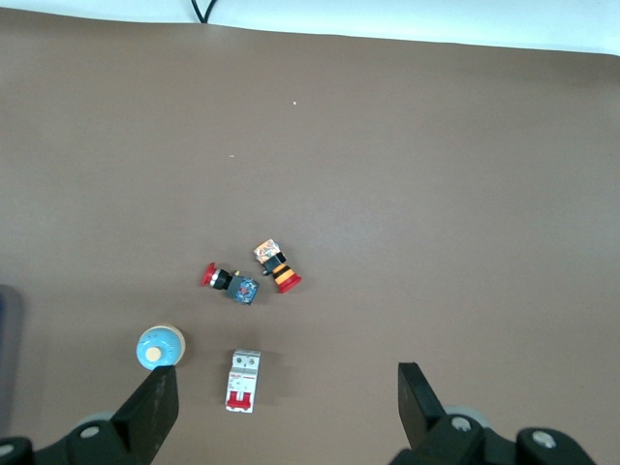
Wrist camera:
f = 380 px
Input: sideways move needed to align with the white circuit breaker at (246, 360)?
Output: Best guess: 7.7 cm left.
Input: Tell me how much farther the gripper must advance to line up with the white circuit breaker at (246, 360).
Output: Approx. 33.8 cm.
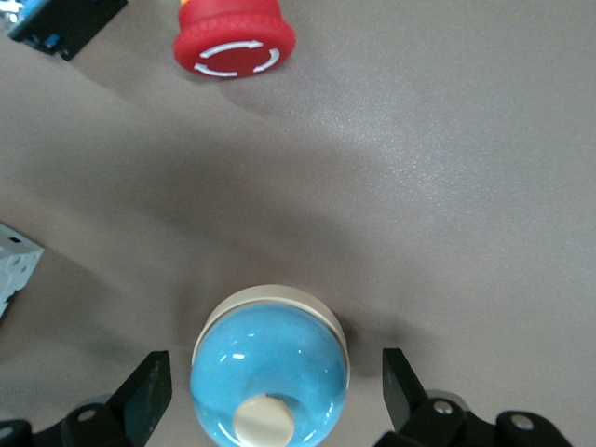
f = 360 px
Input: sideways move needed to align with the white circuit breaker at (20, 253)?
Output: Best guess: 9.4 cm left.
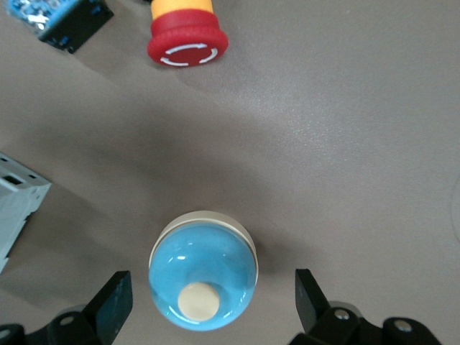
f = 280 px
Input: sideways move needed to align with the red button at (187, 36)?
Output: Best guess: 0.8 cm left.
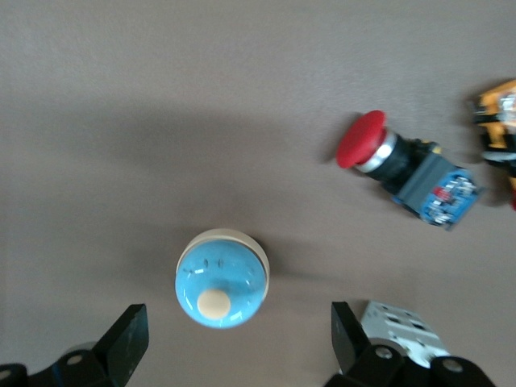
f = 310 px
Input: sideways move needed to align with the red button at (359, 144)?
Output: Best guess: 6.5 cm right.
